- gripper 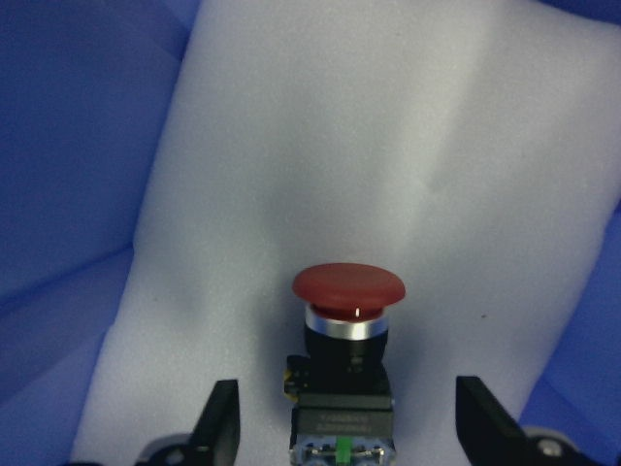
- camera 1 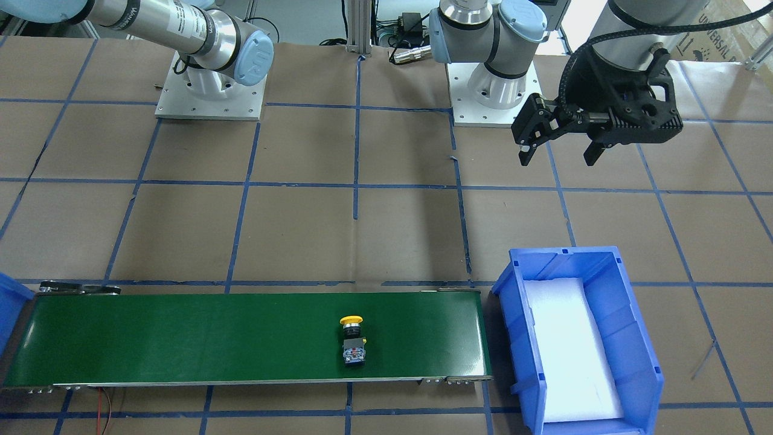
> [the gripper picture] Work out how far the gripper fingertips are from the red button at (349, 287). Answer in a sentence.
The fingertips are 1.5 inches from the red button at (349, 287).
